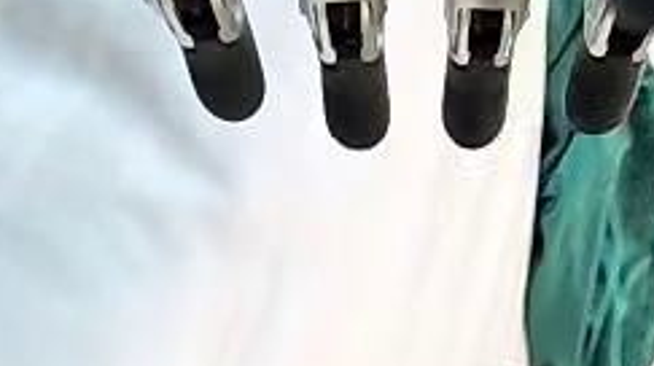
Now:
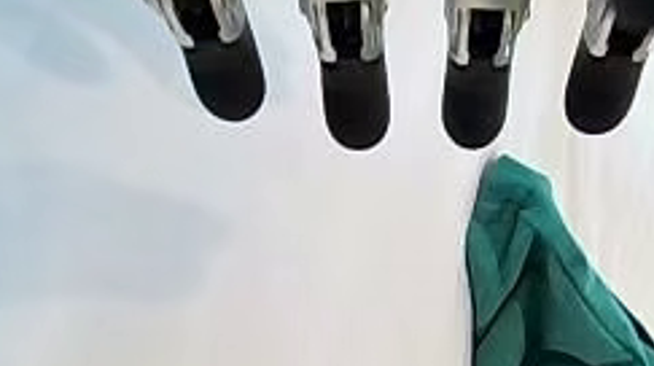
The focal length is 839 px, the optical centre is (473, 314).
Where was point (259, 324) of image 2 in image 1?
hidden
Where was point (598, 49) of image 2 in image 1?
on the gripper
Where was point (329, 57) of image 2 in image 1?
on the gripper
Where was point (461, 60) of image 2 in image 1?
on the gripper
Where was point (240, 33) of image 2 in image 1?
on the gripper
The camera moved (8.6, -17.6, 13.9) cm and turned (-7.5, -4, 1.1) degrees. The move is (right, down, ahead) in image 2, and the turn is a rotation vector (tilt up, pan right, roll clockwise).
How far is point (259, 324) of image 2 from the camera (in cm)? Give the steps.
Same point in image 1: hidden, so can't triangulate
Estimated depth: about 28.6 cm
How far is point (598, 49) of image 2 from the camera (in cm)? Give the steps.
Same point in image 1: it moves with the camera, so can't triangulate
Estimated depth: about 15.9 cm
